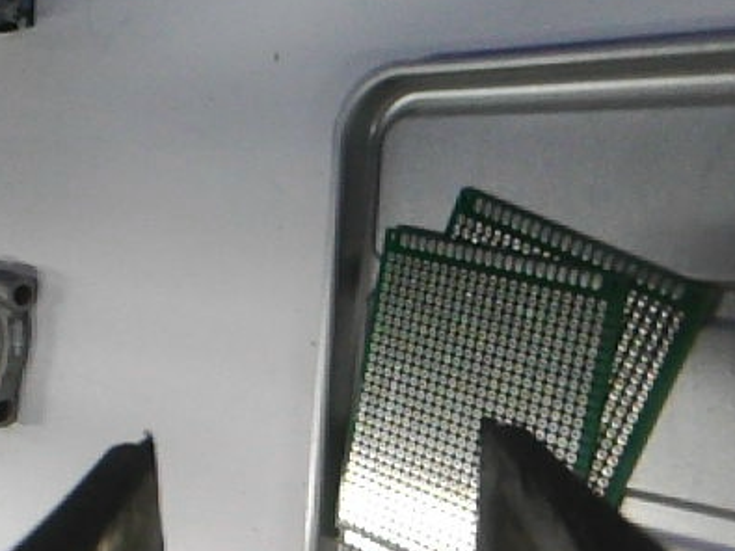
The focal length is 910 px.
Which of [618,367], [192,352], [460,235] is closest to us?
[618,367]

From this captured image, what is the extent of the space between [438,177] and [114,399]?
0.13 metres

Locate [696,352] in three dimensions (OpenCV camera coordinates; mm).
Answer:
(66, 15, 192)

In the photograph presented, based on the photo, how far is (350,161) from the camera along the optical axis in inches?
9.21

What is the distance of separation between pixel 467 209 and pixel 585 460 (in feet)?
0.20

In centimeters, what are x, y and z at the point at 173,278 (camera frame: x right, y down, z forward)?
(-5.9, 0.1, 27.7)

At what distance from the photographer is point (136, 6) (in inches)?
11.40

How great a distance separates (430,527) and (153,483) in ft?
0.42

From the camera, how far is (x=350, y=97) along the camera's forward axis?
0.23 meters

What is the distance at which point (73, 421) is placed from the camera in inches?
11.82

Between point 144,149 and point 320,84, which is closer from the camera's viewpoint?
point 320,84

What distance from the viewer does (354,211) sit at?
0.771 feet

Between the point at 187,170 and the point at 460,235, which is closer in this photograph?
the point at 460,235

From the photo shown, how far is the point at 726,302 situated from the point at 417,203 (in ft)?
0.24

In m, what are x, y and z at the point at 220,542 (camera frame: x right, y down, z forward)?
(-0.042, 0.076, 0.263)

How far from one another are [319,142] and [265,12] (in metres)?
0.04

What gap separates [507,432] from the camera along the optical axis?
0.372 feet

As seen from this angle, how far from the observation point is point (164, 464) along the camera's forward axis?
27.6 centimetres

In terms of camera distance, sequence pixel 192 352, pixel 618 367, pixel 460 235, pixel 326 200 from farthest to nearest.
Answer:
pixel 192 352 > pixel 326 200 > pixel 460 235 > pixel 618 367

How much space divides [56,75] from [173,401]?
12.4 cm

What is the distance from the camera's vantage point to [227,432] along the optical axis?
26.3cm

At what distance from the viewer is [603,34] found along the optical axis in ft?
0.67
